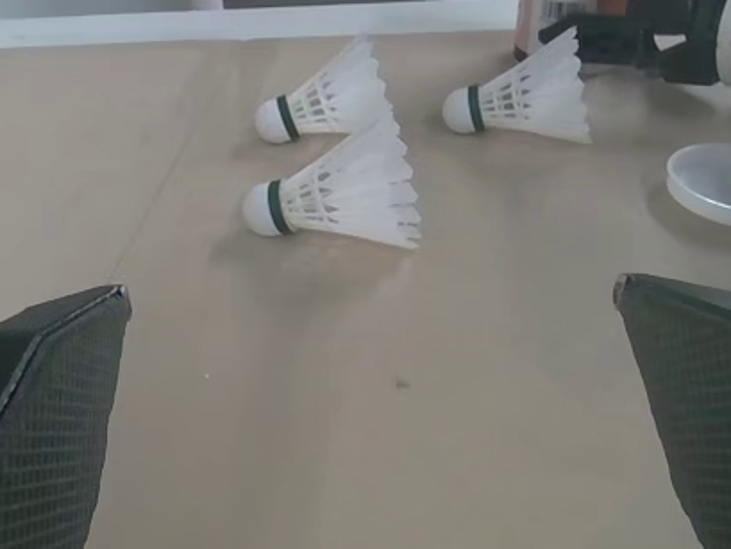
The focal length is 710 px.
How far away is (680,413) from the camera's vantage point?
0.088 m

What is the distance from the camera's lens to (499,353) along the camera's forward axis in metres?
0.271

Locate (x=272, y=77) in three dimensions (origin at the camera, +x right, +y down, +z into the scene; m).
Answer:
(-0.065, -0.137, 0.488)

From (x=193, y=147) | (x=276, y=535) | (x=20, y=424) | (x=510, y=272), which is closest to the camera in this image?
(x=20, y=424)

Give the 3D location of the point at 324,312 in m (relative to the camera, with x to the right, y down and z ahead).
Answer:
(-0.017, 0.016, 0.292)

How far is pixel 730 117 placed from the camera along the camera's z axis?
0.422 meters

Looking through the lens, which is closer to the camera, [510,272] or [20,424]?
[20,424]

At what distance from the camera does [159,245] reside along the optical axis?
33.2cm

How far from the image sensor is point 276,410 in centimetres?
24.8

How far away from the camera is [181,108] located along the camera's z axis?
0.456 meters

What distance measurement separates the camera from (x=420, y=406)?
25.0 centimetres

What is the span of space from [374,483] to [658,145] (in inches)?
10.71

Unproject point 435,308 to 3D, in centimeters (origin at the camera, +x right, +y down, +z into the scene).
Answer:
(2.8, 1.4, 29.4)

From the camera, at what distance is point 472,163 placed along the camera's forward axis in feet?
1.265

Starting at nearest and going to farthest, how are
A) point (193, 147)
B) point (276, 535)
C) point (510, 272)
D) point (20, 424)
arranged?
1. point (20, 424)
2. point (276, 535)
3. point (510, 272)
4. point (193, 147)

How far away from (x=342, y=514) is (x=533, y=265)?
0.151m

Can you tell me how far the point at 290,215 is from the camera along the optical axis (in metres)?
0.318

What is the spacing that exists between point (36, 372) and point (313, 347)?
0.209m

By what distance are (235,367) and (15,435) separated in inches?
8.12

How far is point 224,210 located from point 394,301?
0.111m

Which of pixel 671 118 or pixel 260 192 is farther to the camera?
pixel 671 118

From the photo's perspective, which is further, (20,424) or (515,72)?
(515,72)

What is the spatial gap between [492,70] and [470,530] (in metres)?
0.352
